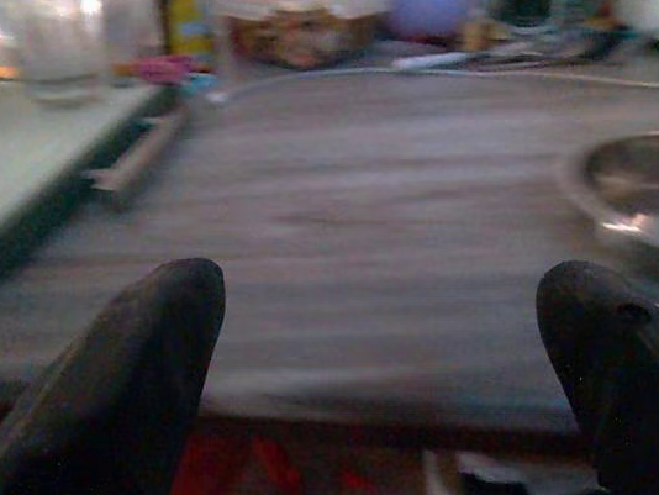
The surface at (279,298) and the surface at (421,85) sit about 30.4 cm from each other.
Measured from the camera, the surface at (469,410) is 17.3 cm away.
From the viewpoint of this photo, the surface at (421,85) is 45.5 cm away.
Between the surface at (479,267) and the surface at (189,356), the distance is 17.8 cm.
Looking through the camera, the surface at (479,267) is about 23.4 cm away.
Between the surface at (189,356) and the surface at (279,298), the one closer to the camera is the surface at (189,356).
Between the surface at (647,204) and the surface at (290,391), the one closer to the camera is the surface at (290,391).
